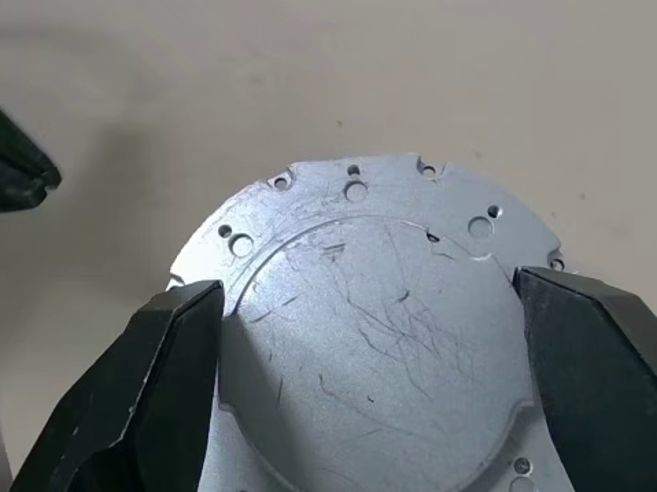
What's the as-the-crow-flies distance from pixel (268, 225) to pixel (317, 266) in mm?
13 mm
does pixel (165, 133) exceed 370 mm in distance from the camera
no
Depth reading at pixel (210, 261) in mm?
104 mm
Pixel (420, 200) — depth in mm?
106 mm
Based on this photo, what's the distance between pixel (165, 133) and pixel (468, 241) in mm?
116 mm
